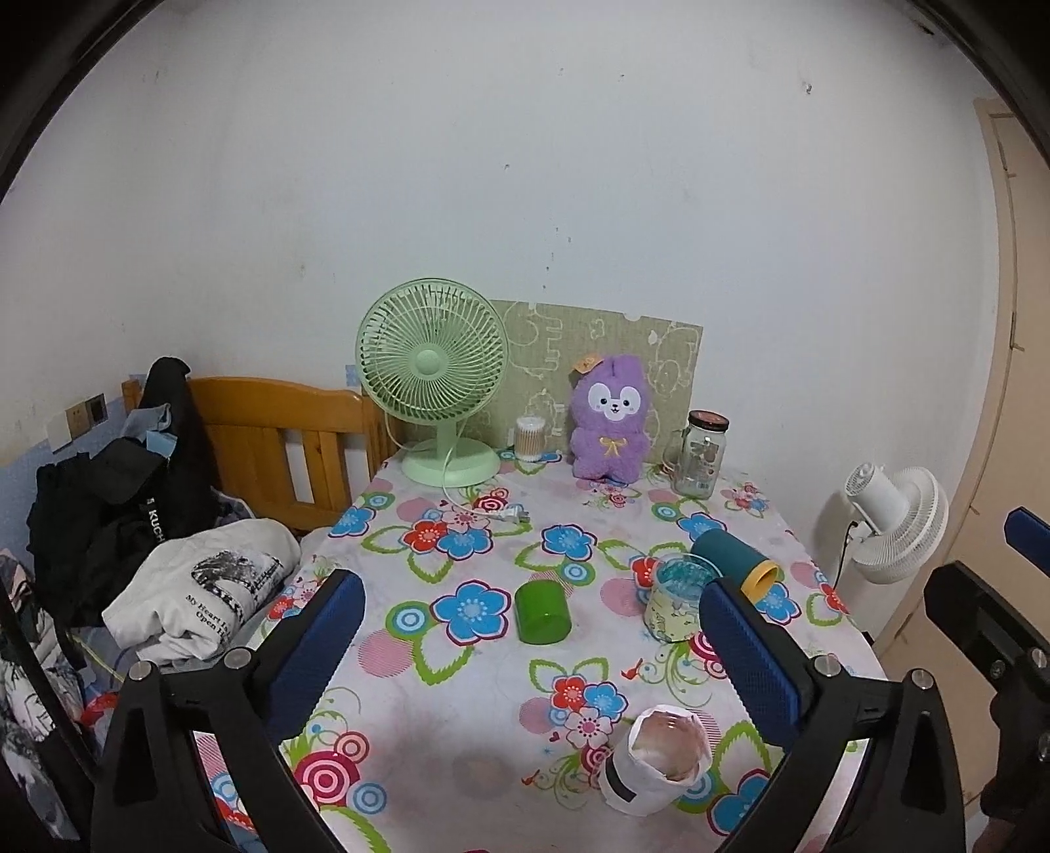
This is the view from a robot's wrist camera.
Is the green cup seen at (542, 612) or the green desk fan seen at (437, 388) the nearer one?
That would be the green cup.
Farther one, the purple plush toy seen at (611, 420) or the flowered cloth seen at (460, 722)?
Probably the purple plush toy.
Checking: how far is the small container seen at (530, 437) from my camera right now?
It's 74.3 cm away.
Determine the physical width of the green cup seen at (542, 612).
My estimate is 5.2 cm.
